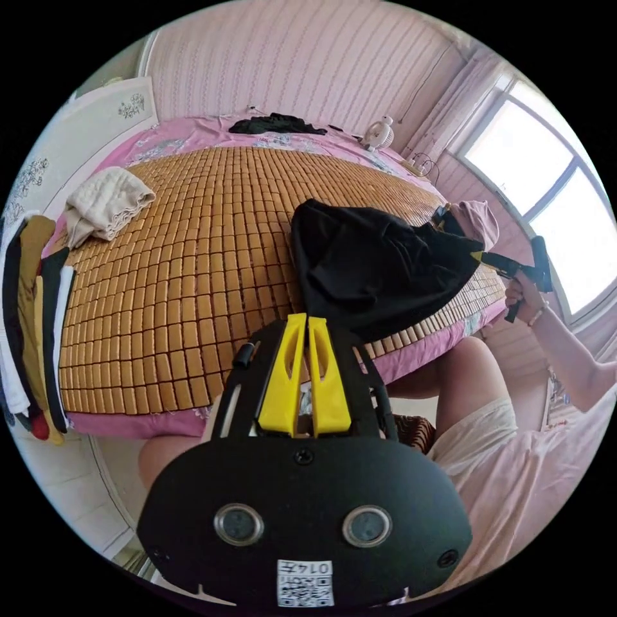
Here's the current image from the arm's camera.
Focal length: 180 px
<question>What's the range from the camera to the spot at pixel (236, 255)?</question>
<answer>Estimated at 31.5 cm.</answer>
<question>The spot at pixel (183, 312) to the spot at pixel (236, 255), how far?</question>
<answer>I'd say 14.2 cm.</answer>
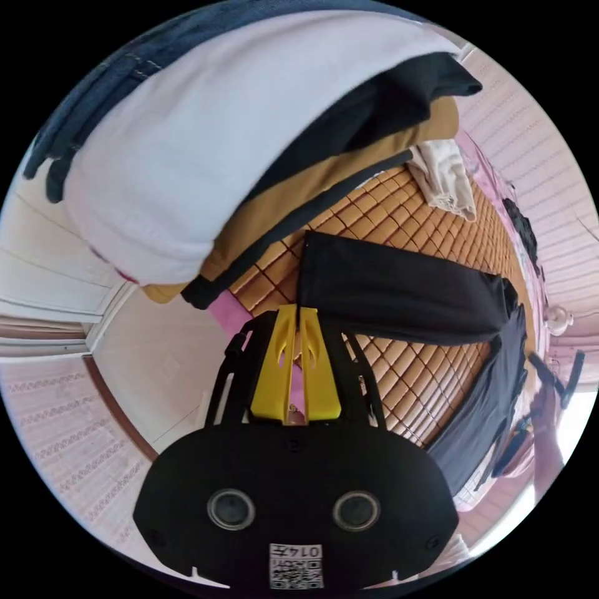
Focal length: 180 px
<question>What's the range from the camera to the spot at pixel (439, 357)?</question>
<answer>Estimated at 22.6 cm.</answer>
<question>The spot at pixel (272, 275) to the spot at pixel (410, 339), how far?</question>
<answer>I'd say 20.9 cm.</answer>
